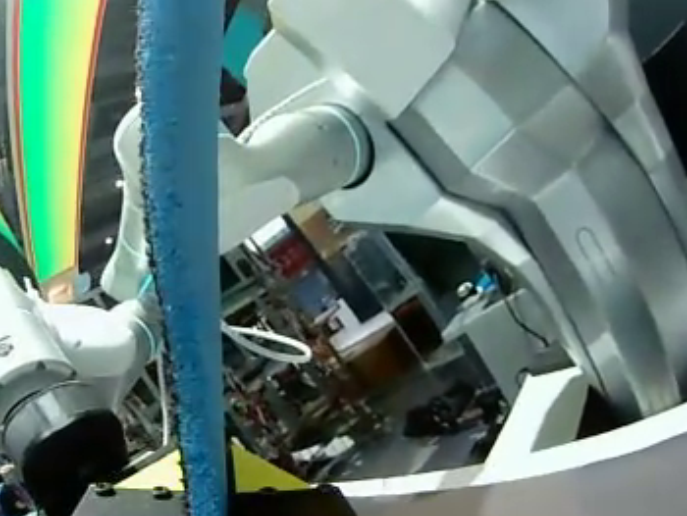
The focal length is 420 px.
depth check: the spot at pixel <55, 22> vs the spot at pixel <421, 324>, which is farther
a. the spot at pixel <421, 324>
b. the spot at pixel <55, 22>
b.
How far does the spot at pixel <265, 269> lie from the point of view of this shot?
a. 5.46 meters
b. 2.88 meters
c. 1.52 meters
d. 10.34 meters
b.
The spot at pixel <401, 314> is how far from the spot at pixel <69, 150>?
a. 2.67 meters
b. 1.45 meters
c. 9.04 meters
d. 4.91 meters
d.
